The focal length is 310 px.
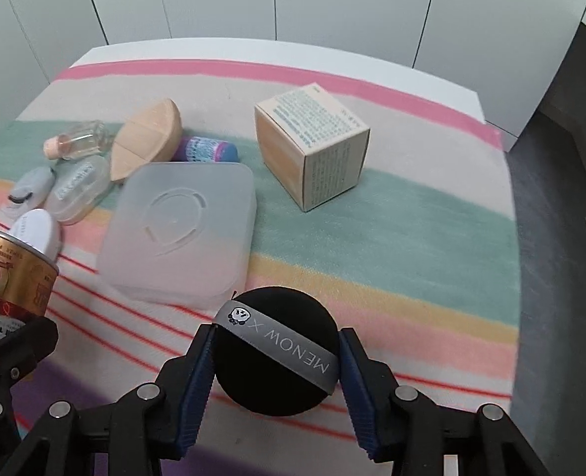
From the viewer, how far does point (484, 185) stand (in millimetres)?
203

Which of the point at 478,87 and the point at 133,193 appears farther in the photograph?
the point at 478,87

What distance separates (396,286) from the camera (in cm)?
16.3

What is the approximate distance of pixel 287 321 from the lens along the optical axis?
0.112 m

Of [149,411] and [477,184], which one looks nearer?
[149,411]

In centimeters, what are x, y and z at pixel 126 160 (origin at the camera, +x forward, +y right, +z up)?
(18.0, -11.1, 5.4)

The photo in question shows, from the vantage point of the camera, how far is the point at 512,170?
0.849 meters

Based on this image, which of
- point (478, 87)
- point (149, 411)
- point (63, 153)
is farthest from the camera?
point (478, 87)

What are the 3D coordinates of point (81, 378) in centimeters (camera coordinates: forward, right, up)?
(12.9, -11.9, -7.8)

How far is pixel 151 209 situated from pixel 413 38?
93.4 centimetres

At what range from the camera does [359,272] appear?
0.166 metres

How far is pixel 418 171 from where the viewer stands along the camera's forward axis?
0.669 ft

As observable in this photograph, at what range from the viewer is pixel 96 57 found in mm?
307

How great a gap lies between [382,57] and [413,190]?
86.4cm

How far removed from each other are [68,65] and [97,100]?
1.210 meters

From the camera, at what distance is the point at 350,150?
156mm

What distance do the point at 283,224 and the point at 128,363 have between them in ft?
0.390

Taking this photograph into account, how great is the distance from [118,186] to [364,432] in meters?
0.210

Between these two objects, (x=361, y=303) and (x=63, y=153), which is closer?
(x=361, y=303)

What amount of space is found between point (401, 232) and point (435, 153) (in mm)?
85

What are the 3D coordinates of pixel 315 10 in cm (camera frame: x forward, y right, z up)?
(76.0, 8.4, 71.2)

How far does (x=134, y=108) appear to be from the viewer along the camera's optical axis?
237 mm

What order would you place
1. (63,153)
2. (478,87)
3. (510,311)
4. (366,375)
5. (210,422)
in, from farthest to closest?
(478,87) → (63,153) → (510,311) → (210,422) → (366,375)
